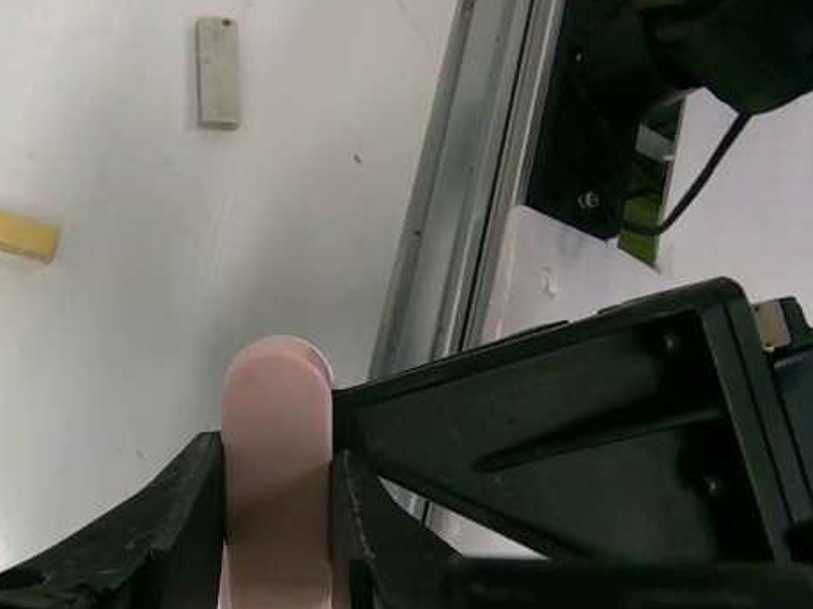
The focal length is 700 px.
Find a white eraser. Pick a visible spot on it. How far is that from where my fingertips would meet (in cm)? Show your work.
Where the fingertips would meet: pixel (278, 459), depth ≈ 14.9 cm
White eraser: pixel (218, 34), depth ≈ 34.8 cm
Forward = object depth - fingertip depth = 34.8 - 14.9 = 19.9 cm
Right of the fingertips ≈ -3.8 cm
Down from the fingertips ≈ -19.1 cm
Straight-line distance = √(forward² + right² + down²) = √(19.9² + (-3.8)² + (-19.1)²) = 27.8 cm
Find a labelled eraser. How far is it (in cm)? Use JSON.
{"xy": [6, 232], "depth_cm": 30.0}
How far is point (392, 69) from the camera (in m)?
0.40
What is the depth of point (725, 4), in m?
0.32
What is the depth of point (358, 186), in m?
0.39
